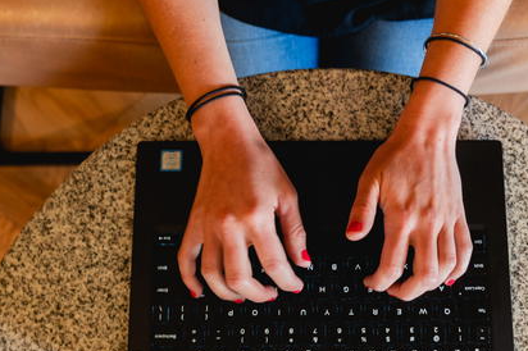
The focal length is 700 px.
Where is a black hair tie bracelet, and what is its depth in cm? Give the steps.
Location: (446, 85)
Edge pixels: (415, 78), (469, 99)
Apparent size = √((469 − 415)² + (99 − 78)²) = 58 px
Actual size ≈ 5.2 cm
Distance = focal length × actual size ÷ apparent size = 700 × 5.2 ÷ 58 = 62.8 cm
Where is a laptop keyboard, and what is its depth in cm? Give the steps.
Location: (321, 319)
Edge pixels: (151, 319), (490, 317)
Apparent size = √((490 − 151)² + (319 − 317)²) = 339 px
Actual size ≈ 26.2 cm
Distance = focal length × actual size ÷ apparent size = 700 × 26.2 ÷ 339 = 54.1 cm
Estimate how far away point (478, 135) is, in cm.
61.9
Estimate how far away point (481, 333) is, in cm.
53.7
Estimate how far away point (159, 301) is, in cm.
54.4
